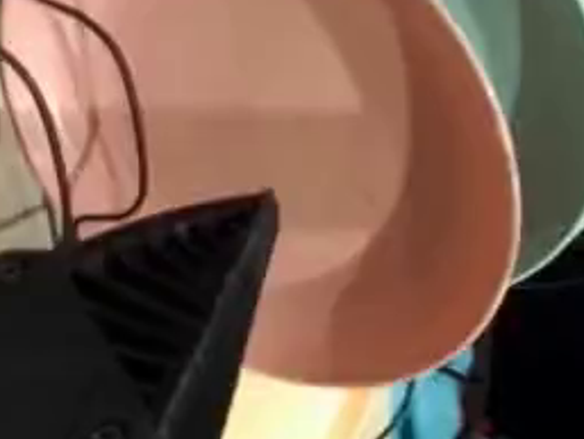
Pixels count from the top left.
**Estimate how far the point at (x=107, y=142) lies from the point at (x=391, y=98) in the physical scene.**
About 10.9 centimetres

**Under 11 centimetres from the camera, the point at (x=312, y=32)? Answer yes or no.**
No

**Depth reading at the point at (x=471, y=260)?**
About 23.6 centimetres

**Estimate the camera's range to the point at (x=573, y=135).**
About 25.7 centimetres

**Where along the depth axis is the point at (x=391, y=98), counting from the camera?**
About 24.4 centimetres

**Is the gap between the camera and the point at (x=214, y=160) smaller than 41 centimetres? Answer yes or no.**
Yes

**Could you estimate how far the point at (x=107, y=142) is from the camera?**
About 30.3 centimetres

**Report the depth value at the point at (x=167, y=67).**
About 27.6 centimetres

